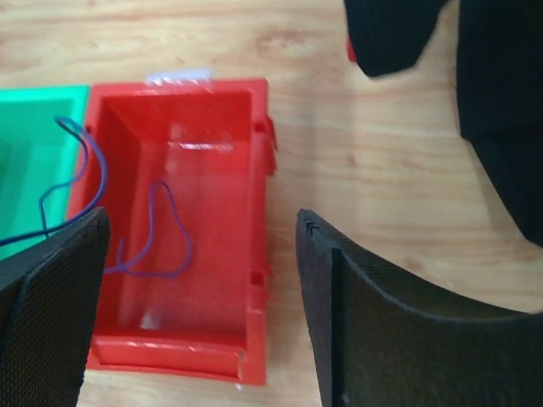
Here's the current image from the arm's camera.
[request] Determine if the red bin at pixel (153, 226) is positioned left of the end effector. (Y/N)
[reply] Y.
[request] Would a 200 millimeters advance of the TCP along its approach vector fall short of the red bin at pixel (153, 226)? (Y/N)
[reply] N.
